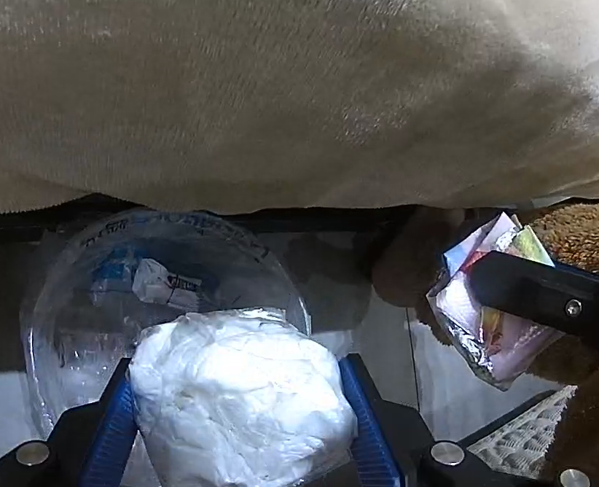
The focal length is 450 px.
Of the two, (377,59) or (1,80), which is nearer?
(1,80)

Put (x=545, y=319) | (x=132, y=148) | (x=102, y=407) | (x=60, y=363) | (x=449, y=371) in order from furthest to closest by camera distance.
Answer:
(x=449, y=371), (x=60, y=363), (x=132, y=148), (x=545, y=319), (x=102, y=407)

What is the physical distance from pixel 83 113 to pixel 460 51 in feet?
0.42

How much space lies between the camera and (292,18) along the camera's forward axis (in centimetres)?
11.5

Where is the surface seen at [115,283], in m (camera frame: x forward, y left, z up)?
(0.454, 0.197, -0.043)

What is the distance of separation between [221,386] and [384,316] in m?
0.55

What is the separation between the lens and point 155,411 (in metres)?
0.10

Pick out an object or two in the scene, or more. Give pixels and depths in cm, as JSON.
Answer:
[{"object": "bin", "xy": [167, 281], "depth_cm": 46.4}, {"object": "wad", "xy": [240, 413], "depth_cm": 9.8}]

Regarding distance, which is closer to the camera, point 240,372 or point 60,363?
point 240,372

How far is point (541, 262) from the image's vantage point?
0.439 feet

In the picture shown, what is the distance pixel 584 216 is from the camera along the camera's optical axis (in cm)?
33.4

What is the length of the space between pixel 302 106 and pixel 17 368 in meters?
0.42

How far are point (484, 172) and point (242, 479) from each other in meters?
0.22

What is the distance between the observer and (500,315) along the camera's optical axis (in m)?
0.15

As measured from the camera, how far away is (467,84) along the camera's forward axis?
0.16 metres

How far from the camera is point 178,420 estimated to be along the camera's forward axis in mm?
98

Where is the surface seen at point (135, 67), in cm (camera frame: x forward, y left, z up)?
(11.5, 4.5, 5.1)

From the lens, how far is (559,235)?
0.34 meters
